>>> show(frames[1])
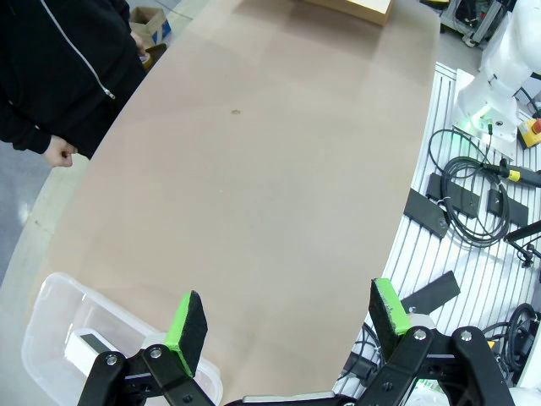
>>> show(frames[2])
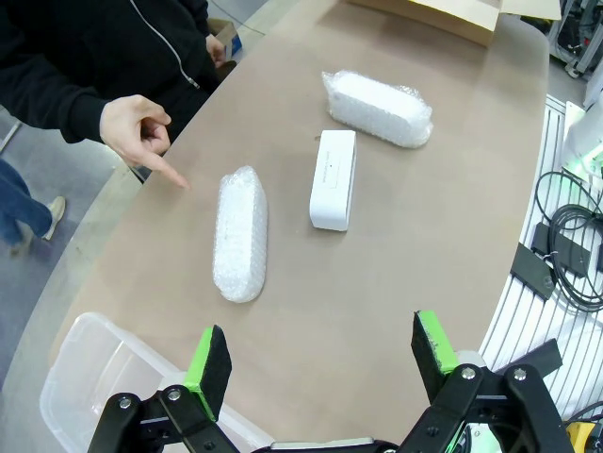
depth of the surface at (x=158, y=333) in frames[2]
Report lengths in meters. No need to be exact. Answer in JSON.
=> {"result_m": 0.47}
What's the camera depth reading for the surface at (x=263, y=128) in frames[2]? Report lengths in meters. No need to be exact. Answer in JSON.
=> {"result_m": 0.56}
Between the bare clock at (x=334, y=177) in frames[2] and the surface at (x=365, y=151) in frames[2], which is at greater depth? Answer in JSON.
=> {"result": "surface at (x=365, y=151) in frames[2]"}
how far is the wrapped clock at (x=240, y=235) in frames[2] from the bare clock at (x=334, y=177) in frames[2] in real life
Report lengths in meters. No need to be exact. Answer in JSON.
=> {"result_m": 0.14}
